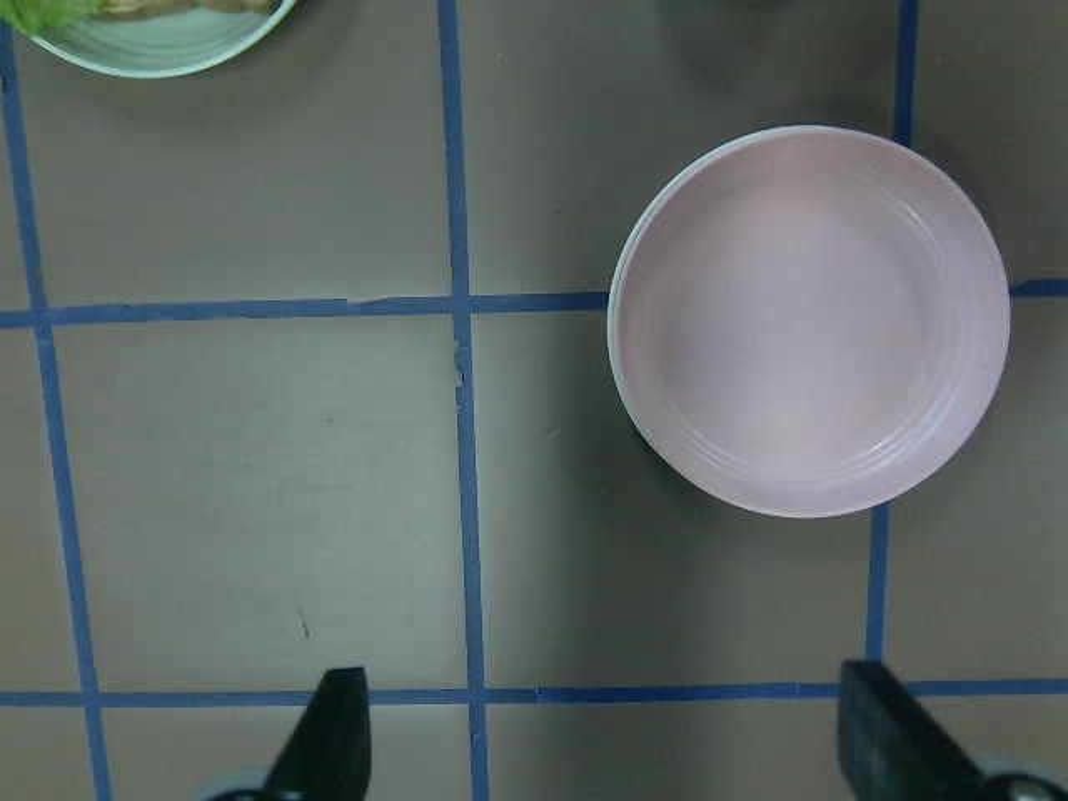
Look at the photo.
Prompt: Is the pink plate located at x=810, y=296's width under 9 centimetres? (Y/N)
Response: N

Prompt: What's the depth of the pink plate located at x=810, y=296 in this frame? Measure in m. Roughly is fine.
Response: I'd estimate 0.43 metres.

